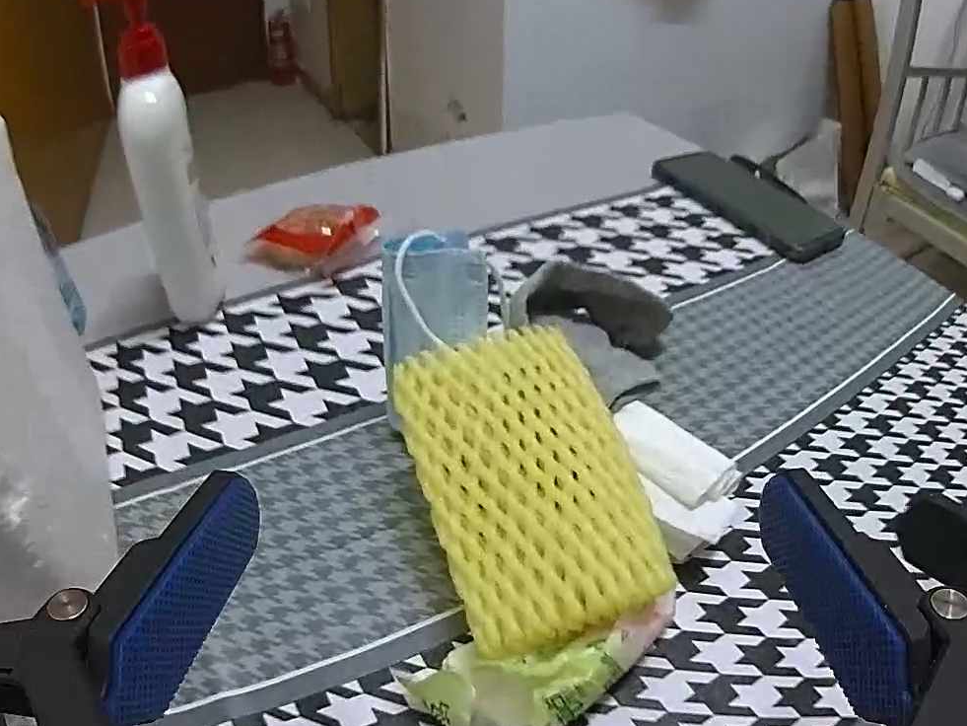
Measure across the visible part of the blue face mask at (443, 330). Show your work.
Physical size ≈ 4.3 cm
Endpoints: (382, 330), (486, 330)
Apparent size = 486 - 382 = 104 px
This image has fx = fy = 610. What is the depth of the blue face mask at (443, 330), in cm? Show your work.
Depth = focal length * physical size / apparent size = 610 * 4.3 / 104 = 25.2 cm
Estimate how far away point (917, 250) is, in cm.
166.0
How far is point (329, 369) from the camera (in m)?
0.31
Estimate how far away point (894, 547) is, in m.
0.21
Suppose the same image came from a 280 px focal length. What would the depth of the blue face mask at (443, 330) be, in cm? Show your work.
Depth = focal length * physical size / apparent size = 280 * 4.3 / 104 = 11.6 cm
